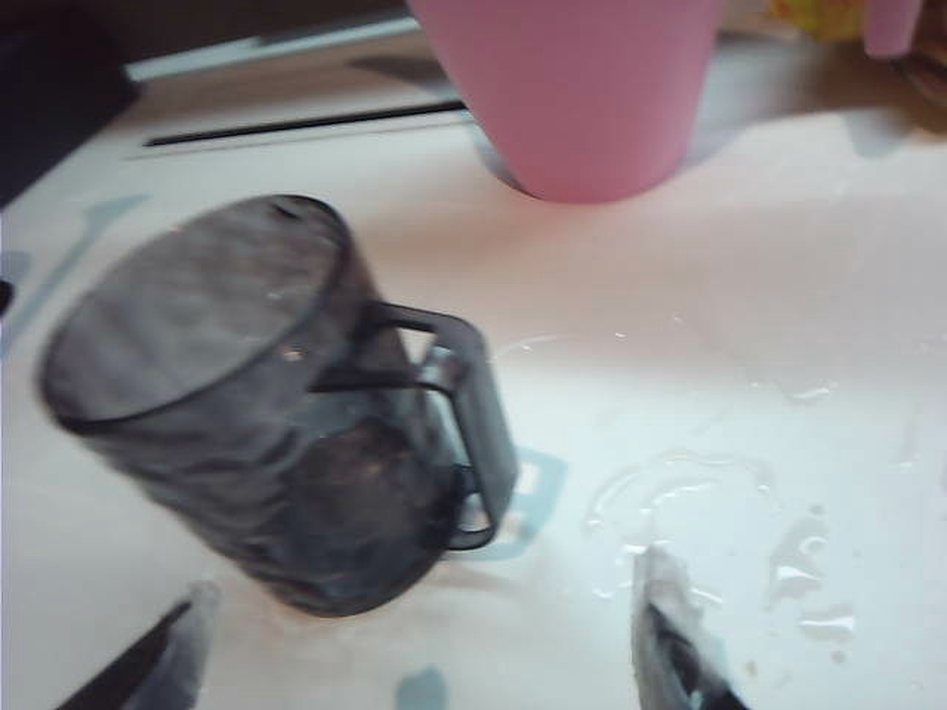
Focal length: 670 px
the cup near x=284, y=477 long side: 12.4cm
estimated width of the cup near x=284, y=477: 7.2cm
